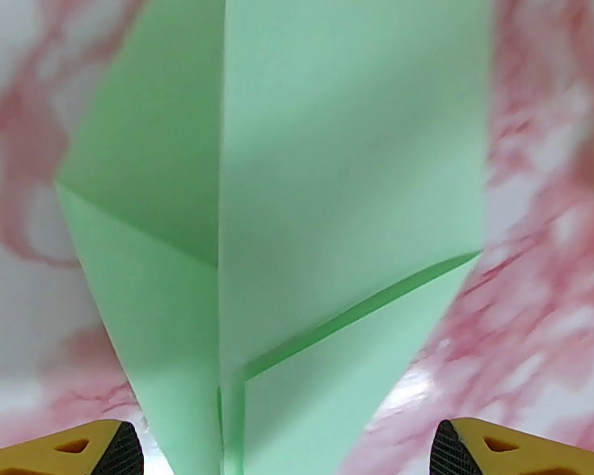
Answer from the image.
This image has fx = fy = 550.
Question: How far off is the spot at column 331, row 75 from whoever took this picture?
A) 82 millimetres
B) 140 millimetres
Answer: B

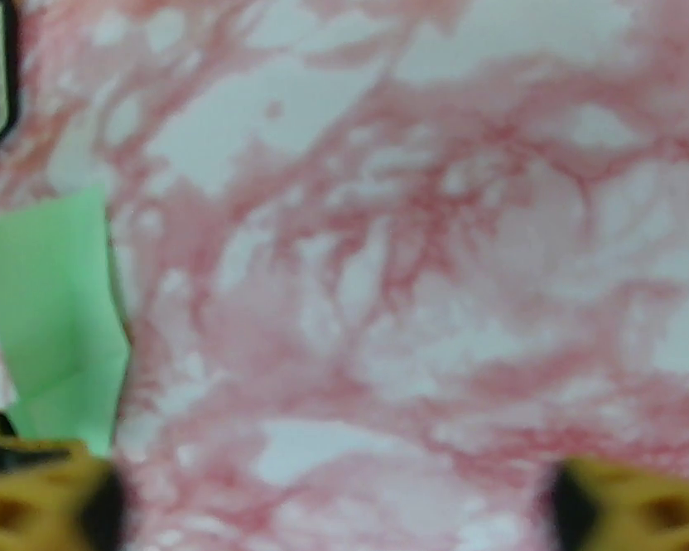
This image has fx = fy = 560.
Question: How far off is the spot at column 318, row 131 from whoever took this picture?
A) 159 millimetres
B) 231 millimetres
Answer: B

